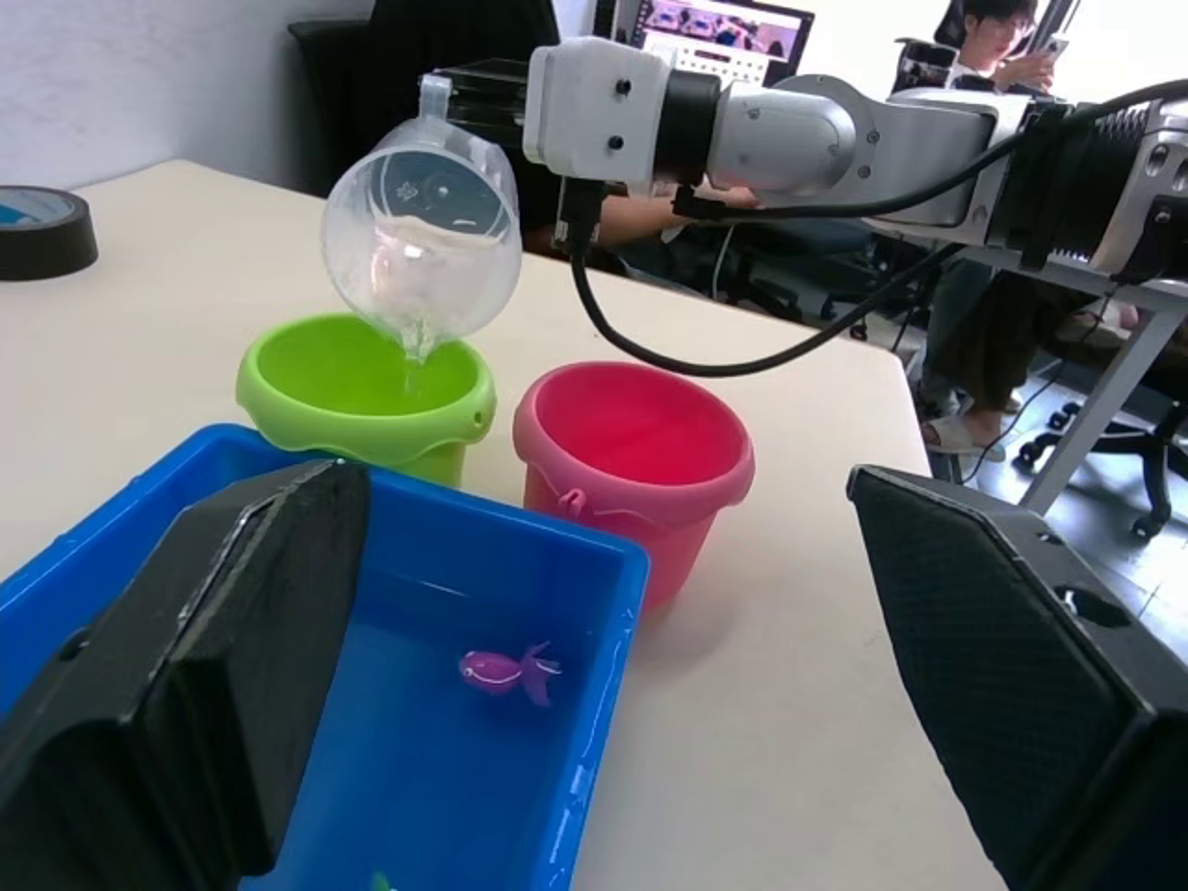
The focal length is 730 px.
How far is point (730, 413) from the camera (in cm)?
36.9
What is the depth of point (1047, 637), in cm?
6.3
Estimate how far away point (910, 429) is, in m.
0.589
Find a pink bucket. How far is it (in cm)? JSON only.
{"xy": [633, 457], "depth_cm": 40.0}
